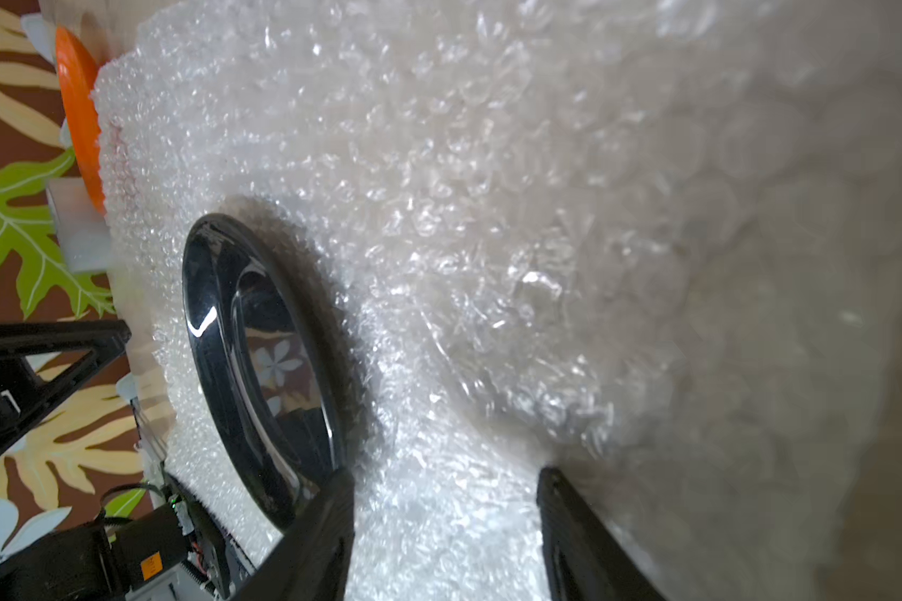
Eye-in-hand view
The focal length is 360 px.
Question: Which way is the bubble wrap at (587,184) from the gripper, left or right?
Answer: right

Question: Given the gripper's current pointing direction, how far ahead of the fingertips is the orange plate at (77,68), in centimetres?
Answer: 27.1cm

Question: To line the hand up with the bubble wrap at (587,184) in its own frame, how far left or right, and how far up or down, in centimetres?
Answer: right by 2.8cm; up by 7.2cm

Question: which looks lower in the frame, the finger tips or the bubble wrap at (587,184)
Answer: the finger tips

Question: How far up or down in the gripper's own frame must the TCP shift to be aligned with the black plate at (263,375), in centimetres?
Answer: down by 4.2cm

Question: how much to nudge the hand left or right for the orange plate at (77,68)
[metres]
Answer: left by 0.305m

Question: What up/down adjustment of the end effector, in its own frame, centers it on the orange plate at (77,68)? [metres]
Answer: up by 0.104m

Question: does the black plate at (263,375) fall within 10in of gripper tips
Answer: yes

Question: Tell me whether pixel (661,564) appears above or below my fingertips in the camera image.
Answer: below

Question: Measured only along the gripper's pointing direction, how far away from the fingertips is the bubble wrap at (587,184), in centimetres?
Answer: 1.2cm

